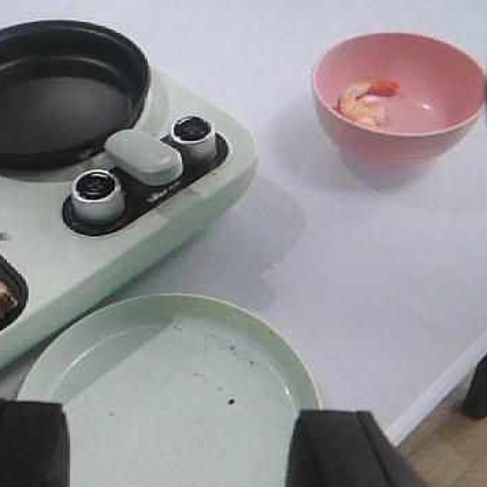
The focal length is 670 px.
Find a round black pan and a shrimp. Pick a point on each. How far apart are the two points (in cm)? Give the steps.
Round black pan: at (34, 96), depth: about 54.0 cm
Shrimp: at (363, 99), depth: about 57.8 cm
Difference in the image plane: about 27.3 cm
Depth difference = 57.8 - 54.0 = 3.8 cm
Straight-line distance = sqrt(difference in the image plane^2 + depth difference^2) = sqrt(27.3^2 + 3.8^2) = 27.6 cm
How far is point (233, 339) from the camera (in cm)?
44.8
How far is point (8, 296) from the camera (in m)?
0.402
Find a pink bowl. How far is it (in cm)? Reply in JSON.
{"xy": [438, 103], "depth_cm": 56.3}
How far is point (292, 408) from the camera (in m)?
0.415
